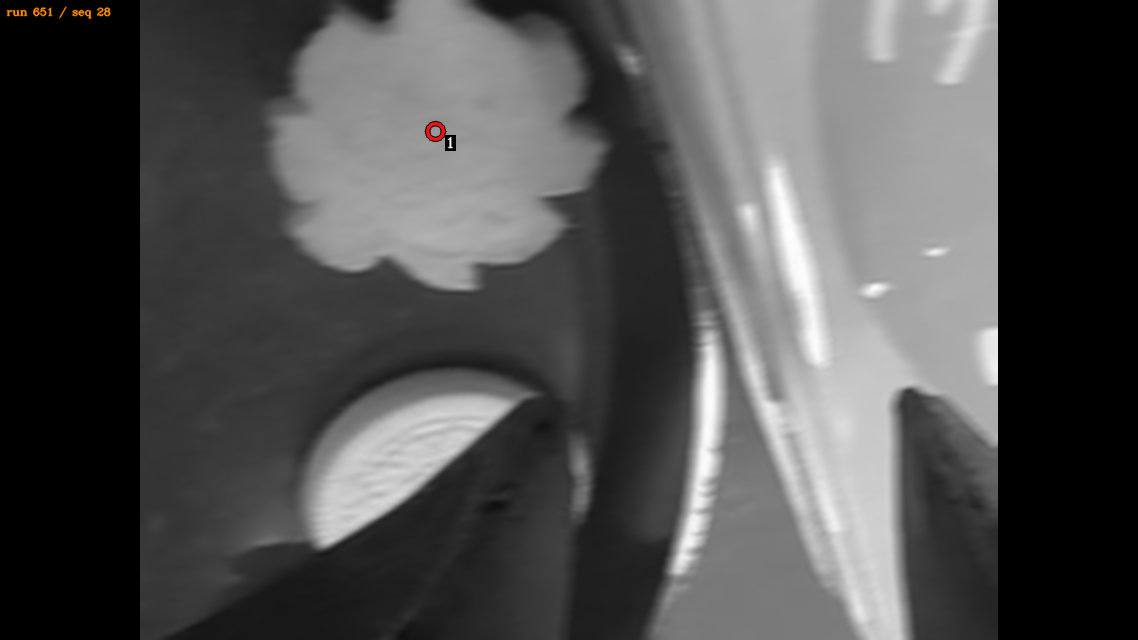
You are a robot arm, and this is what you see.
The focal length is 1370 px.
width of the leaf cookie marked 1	41 mm
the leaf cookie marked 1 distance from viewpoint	187 mm
